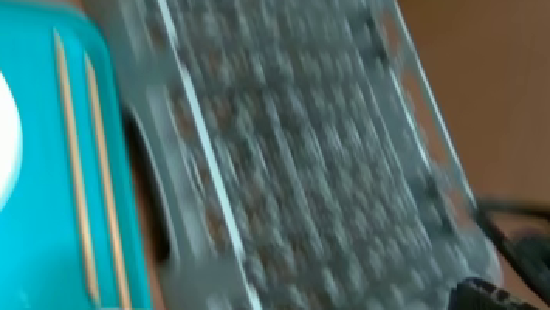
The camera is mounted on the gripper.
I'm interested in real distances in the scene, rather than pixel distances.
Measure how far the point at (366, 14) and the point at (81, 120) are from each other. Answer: 20.9 inches.
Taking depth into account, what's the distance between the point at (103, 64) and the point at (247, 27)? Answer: 9.0 inches.
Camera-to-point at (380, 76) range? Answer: 32.3 inches.
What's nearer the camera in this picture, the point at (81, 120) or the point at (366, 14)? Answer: The point at (81, 120).
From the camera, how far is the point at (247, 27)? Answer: 25.0 inches.
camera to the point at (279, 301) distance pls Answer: 21.1 inches.
